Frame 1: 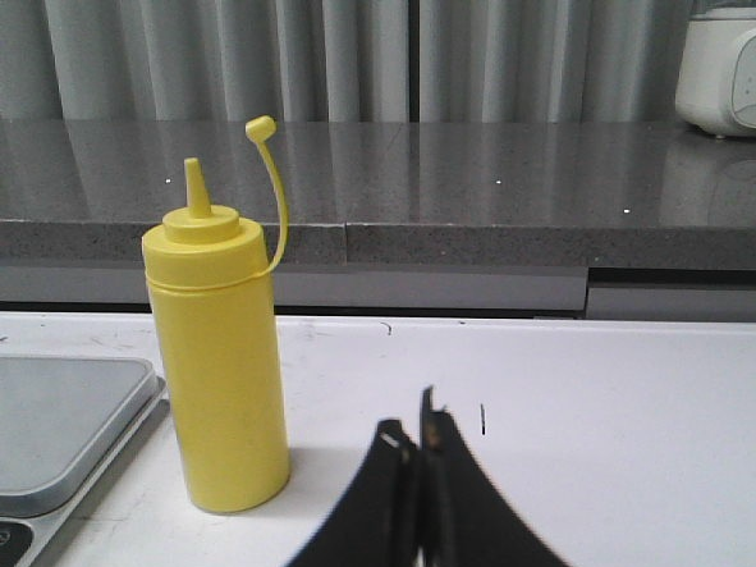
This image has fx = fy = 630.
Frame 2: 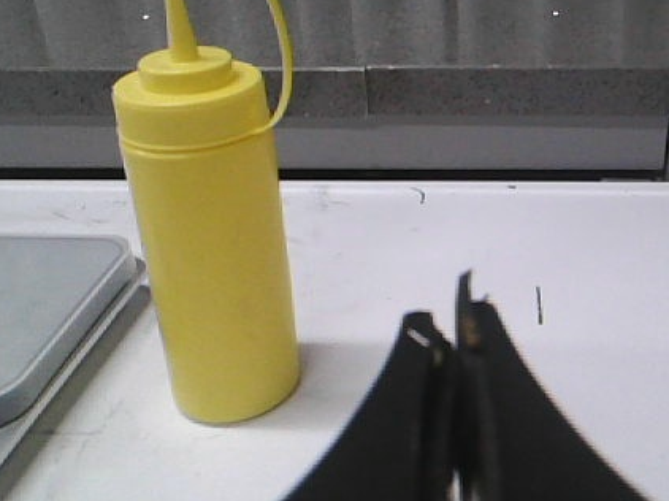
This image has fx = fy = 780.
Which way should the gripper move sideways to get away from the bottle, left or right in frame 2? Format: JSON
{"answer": "right"}
